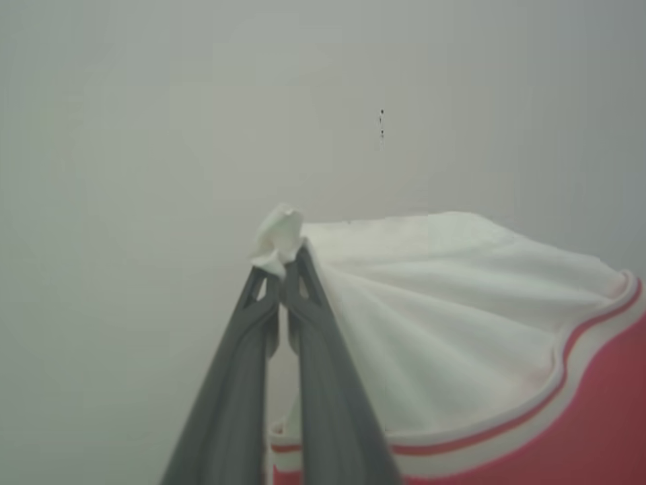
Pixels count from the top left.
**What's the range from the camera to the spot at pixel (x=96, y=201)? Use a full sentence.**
The camera sees the spot at pixel (x=96, y=201) at a depth of 34.0 cm.

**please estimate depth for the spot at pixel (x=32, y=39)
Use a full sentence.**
Judging by eye, the spot at pixel (x=32, y=39) is 30.5 cm from the camera.

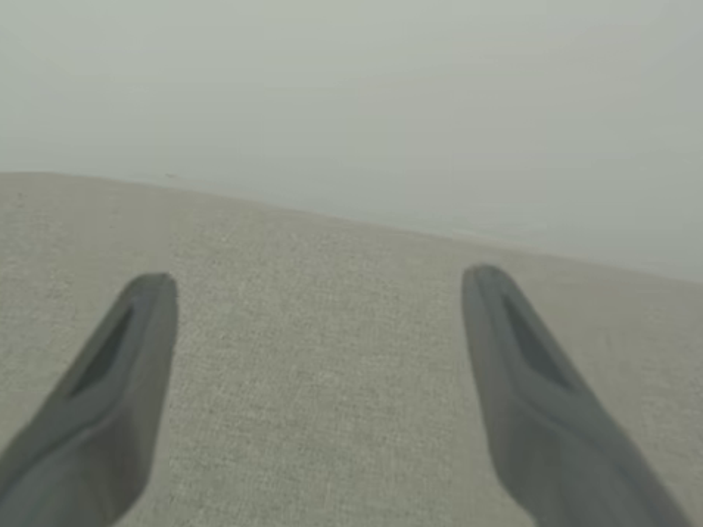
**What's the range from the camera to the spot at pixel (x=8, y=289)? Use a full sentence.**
The camera sees the spot at pixel (x=8, y=289) at a depth of 38.2 cm.

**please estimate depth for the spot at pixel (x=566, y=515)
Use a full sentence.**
Judging by eye, the spot at pixel (x=566, y=515) is 7.2 cm from the camera.

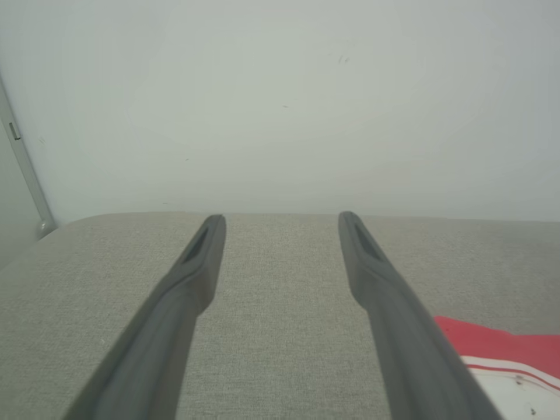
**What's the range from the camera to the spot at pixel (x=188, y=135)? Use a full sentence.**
The camera sees the spot at pixel (x=188, y=135) at a depth of 61.0 cm.

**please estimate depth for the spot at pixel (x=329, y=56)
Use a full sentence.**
Judging by eye, the spot at pixel (x=329, y=56) is 53.0 cm from the camera.

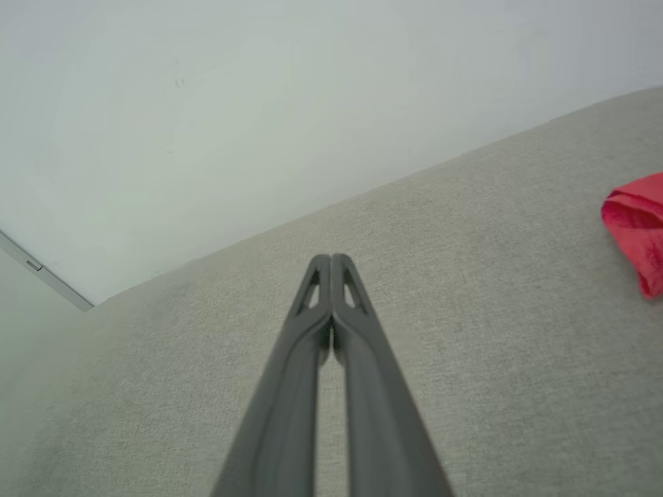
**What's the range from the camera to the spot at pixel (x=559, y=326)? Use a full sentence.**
The camera sees the spot at pixel (x=559, y=326) at a depth of 21.3 cm.

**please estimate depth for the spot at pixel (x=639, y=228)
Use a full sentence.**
Judging by eye, the spot at pixel (x=639, y=228) is 20.7 cm from the camera.

